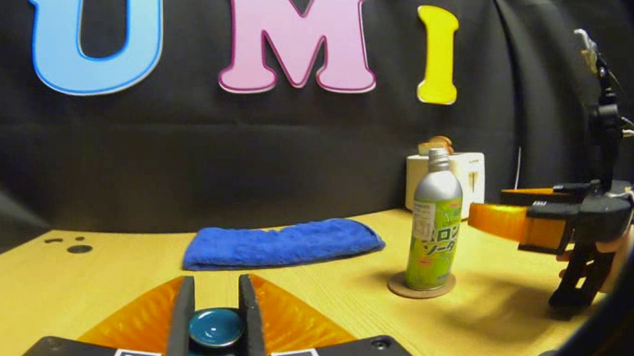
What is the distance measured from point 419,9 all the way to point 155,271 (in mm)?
952

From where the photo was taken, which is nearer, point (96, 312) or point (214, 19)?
point (96, 312)

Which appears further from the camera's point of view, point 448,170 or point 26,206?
point 26,206

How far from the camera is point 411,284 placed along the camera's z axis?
0.342 metres

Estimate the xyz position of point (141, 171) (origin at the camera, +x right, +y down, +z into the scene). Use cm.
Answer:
(-35.3, -0.9, 51.9)

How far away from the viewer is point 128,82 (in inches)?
17.49

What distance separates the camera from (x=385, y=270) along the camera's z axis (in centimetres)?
42.1

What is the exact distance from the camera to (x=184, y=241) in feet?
1.829

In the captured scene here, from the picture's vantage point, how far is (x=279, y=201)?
661mm

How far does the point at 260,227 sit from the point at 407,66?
58.3cm

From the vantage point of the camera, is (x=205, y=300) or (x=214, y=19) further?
(x=214, y=19)

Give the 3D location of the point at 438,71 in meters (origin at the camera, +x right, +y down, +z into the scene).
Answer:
(0.365, -0.310, 0.733)

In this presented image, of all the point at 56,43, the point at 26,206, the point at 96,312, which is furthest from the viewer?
the point at 26,206

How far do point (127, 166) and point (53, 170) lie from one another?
178mm

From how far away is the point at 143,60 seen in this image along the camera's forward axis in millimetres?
446

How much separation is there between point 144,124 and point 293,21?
1.327 ft

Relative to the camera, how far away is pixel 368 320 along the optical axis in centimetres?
28.6

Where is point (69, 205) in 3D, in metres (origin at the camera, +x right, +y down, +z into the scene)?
(-0.534, 0.089, 0.477)

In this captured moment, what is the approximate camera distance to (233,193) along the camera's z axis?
2.012 ft

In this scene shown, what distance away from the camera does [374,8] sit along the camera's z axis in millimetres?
632

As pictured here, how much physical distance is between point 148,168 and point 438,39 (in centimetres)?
85.6

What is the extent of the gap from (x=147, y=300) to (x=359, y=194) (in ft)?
2.159

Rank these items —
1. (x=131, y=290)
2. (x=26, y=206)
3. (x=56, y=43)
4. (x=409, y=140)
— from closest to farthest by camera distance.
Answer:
(x=131, y=290) < (x=56, y=43) < (x=26, y=206) < (x=409, y=140)
